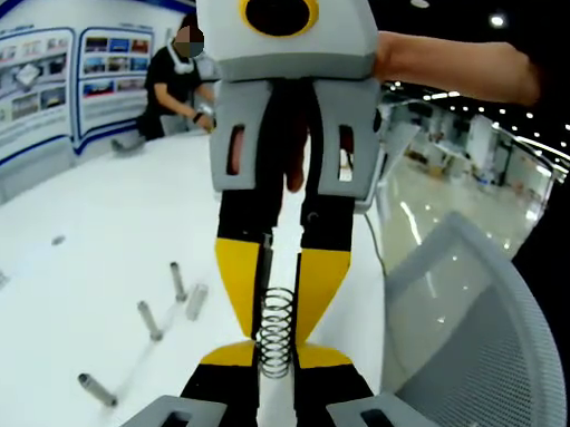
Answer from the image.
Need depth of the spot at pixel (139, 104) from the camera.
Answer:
roughly 205.8 centimetres
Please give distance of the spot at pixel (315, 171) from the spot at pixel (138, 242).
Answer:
roughly 37.9 centimetres
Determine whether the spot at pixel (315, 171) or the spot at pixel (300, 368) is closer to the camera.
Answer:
the spot at pixel (300, 368)
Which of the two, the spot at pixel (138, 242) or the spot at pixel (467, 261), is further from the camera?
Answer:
the spot at pixel (138, 242)
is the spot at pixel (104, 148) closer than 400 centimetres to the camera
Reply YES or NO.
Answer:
YES
